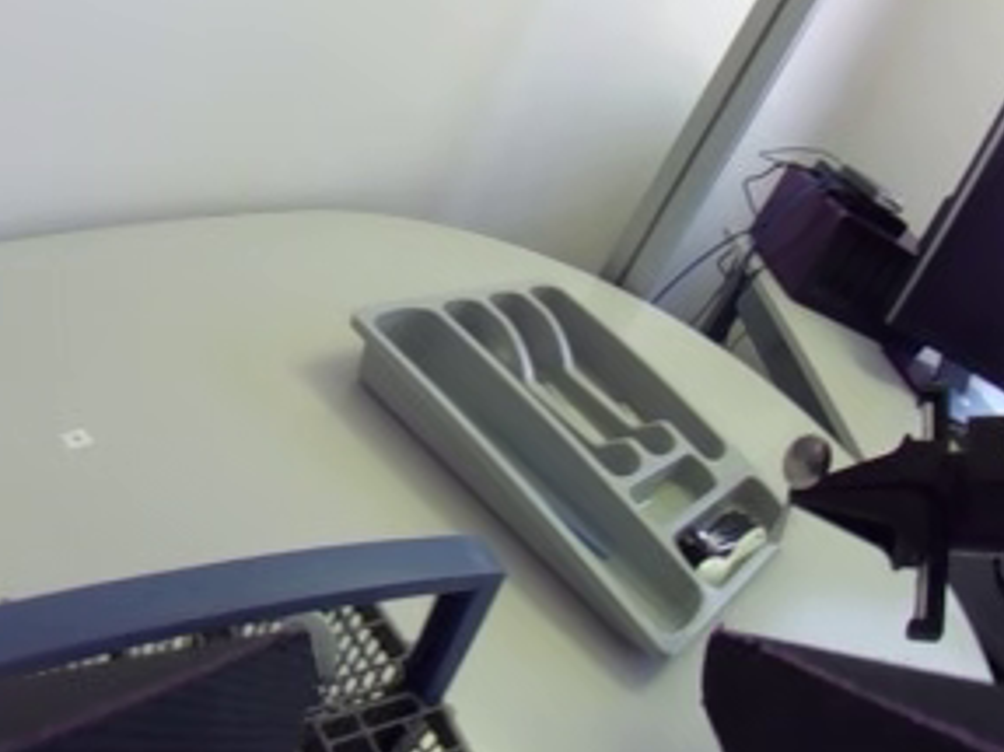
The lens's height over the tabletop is 381 mm.
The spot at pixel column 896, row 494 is 215 mm above the tabletop.
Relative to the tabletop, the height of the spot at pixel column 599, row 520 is 18 mm.
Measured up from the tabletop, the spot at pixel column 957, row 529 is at 225 mm.
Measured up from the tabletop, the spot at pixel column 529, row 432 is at 32 mm.
